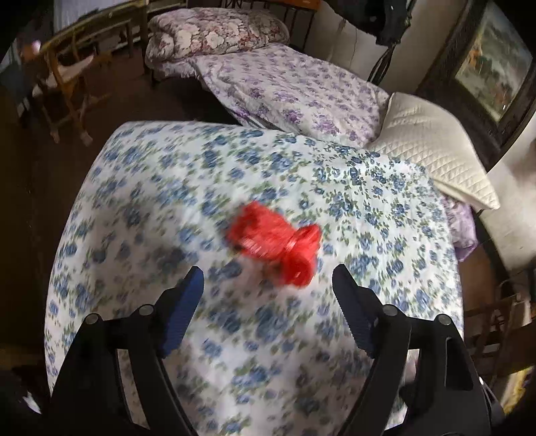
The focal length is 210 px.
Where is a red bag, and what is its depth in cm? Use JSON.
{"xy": [263, 233], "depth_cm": 13.9}
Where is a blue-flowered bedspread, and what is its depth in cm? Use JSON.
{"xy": [267, 359], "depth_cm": 12.5}
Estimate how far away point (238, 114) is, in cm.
61.8
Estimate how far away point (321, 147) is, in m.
0.24
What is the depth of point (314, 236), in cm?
14.6
